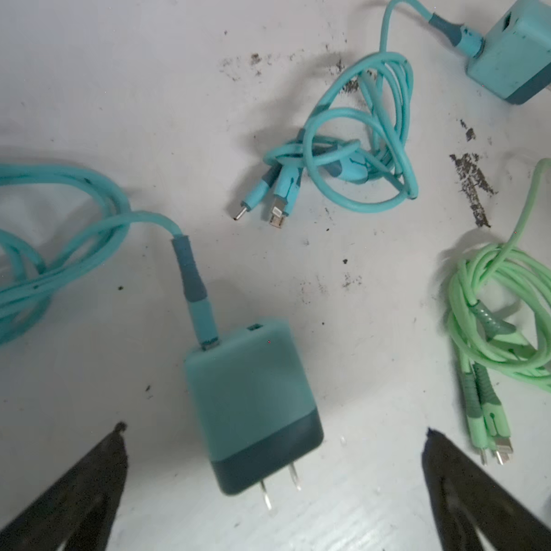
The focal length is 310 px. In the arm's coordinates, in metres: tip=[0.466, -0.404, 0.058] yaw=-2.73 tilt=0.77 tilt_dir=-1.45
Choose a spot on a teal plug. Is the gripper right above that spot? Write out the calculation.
Teal plug: pixel (253, 406)
Going straight down, the gripper lands at: (263, 436)
Gap right in the image ≈ -0.004 m
Gap up in the image ≈ 0.009 m
Image right, in the arm's axes = (cos(yaw), sin(yaw)) = (cos(-2.73), sin(-2.73)) = (-0.916, -0.400)
Image up, in the arm's axes = (-sin(yaw), cos(yaw)) = (0.400, -0.916)
Move = gap right × image right + gap up × image up = -0.004 × (-0.916, -0.400) + 0.009 × (0.400, -0.916) = (0.007, -0.007) m
New position = tip + move = (0.466, -0.404) + (0.007, -0.007) = (0.473, -0.411) m
Distance to move = √(0.007² + (-0.007)²) = 0.010 m
Lined up (within 0.02 m)? 0.010 < 0.02, so yes
